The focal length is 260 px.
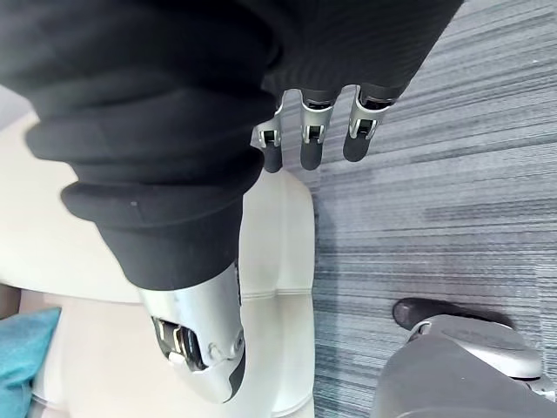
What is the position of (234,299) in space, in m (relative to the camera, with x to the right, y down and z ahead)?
(-0.010, 0.022, 0.074)

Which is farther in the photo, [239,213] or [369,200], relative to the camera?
[369,200]

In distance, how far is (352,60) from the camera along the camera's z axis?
0.203 ft

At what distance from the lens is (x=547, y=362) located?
0.409 meters

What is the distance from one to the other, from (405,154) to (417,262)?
0.229m

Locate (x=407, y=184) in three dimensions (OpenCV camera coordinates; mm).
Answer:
(286, -73, 552)

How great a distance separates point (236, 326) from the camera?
0.248 feet

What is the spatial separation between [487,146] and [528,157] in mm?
65

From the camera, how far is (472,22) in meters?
0.549

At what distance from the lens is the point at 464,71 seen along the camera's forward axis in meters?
0.541

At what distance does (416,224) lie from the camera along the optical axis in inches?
21.00

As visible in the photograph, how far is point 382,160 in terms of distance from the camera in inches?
23.01

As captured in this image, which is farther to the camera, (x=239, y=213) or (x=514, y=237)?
(x=514, y=237)

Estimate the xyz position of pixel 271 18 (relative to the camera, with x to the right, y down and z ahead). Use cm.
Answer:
(0.0, -3.5, 4.6)

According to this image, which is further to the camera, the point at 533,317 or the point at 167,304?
the point at 533,317

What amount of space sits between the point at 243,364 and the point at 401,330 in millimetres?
540

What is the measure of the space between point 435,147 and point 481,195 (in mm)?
127

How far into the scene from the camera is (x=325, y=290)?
0.602 metres

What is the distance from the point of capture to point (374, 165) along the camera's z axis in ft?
1.935

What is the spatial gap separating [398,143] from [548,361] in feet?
1.521

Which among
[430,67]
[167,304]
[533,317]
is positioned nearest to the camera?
[167,304]

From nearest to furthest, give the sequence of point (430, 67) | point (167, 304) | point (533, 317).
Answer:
point (167, 304)
point (533, 317)
point (430, 67)

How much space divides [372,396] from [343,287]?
215 millimetres
